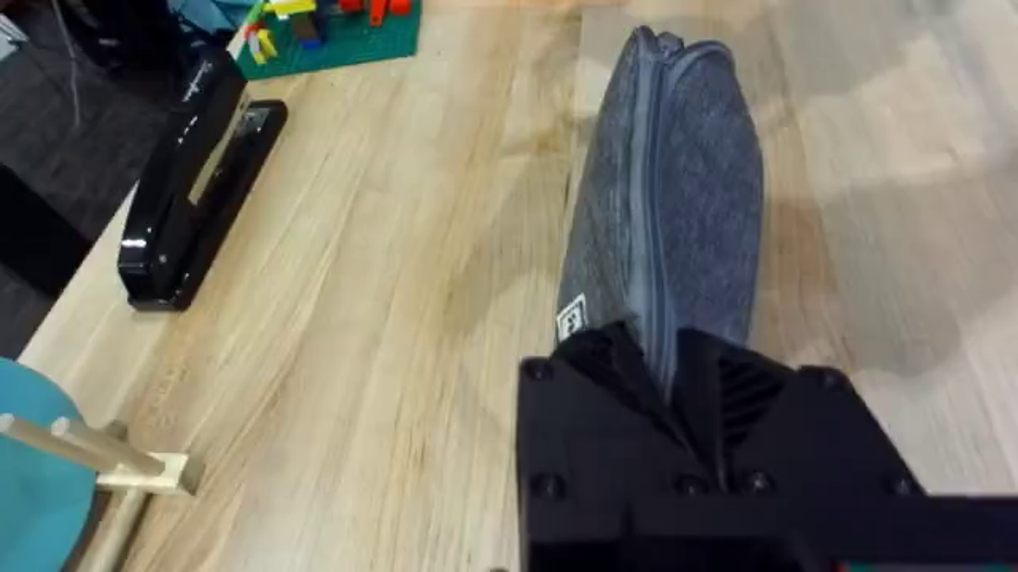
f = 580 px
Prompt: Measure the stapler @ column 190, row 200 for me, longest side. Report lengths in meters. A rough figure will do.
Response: I'd guess 0.17 meters.

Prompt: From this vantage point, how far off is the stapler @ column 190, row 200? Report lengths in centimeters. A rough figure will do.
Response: Close to 36 centimeters.

